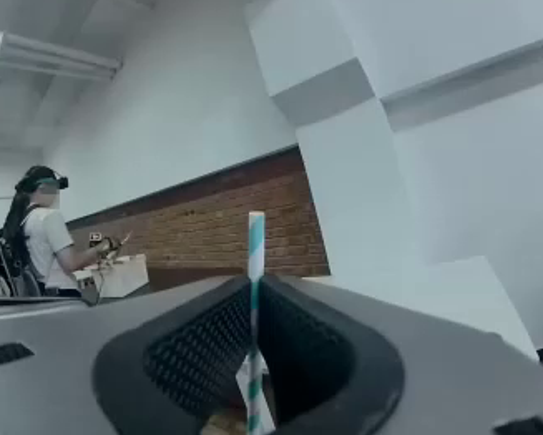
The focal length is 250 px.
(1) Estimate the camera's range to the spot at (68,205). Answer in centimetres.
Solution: The camera is 302.4 cm from the spot at (68,205).
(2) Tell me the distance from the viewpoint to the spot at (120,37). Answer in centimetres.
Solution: That's 177.4 cm.
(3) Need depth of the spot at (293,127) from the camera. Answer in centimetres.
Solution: Depth: 110.5 cm.
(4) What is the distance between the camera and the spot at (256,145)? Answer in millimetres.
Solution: About 1296 mm.
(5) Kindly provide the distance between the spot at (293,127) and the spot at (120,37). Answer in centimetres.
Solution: 216.0 cm
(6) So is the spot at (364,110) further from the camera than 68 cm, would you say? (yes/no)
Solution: yes
